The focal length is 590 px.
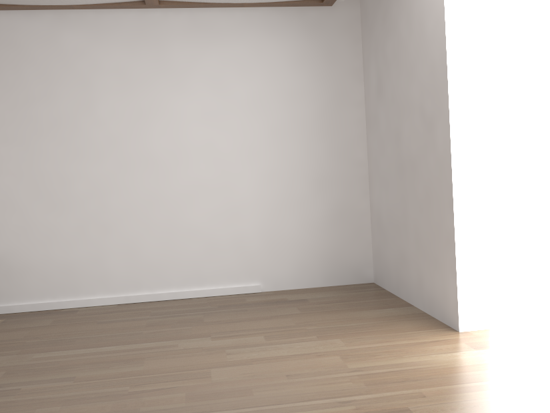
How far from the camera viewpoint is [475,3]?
345 cm

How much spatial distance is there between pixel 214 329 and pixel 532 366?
6.43 ft

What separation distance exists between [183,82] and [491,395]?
345cm

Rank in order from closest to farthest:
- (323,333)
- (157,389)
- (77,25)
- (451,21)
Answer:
(157,389), (451,21), (323,333), (77,25)

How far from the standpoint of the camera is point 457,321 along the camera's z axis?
3.56 m

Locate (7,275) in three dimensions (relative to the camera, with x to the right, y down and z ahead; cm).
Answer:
(-216, 55, 480)

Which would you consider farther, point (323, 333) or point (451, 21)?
point (323, 333)

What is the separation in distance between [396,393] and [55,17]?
3912mm

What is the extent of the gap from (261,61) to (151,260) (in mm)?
1907

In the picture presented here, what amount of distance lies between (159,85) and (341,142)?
1.62 meters

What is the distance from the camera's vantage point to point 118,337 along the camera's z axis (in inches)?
153

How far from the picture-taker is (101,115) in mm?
4839

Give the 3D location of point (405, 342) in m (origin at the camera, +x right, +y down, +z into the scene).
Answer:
(0.75, 0.78, 3.39)

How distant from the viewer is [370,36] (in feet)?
15.9

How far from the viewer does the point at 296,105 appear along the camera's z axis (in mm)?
5051

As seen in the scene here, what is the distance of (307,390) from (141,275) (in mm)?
2556

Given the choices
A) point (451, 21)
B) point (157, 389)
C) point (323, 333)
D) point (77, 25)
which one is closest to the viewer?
point (157, 389)

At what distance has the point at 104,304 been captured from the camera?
16.1 feet

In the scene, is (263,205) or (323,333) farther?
(263,205)

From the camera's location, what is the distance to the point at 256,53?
4.98 metres

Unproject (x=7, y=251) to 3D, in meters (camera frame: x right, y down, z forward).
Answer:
(-2.15, 0.36, 4.79)

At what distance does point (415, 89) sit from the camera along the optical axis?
13.0ft

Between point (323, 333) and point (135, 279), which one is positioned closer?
point (323, 333)
